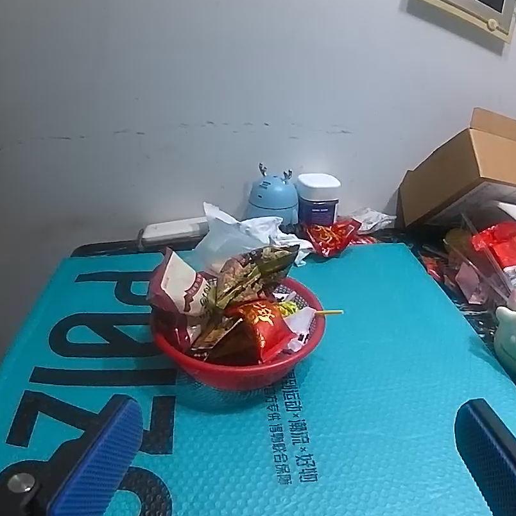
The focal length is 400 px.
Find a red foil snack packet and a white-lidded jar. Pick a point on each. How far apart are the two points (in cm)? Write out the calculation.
Red foil snack packet: at (327, 240), depth ≈ 61.5 cm
White-lidded jar: at (316, 188), depth ≈ 63.5 cm
Difference across the image ≈ 9.0 cm
Depth difference = 63.5 − 61.5 = 2.0 cm
Straight-line distance = √(difference across the image² + depth difference²) = √(9.0² + 2.0²) = 9.2 cm
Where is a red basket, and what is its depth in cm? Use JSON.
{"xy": [238, 379], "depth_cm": 35.0}
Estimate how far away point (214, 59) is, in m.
0.54
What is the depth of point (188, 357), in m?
0.34
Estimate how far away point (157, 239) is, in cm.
61.5
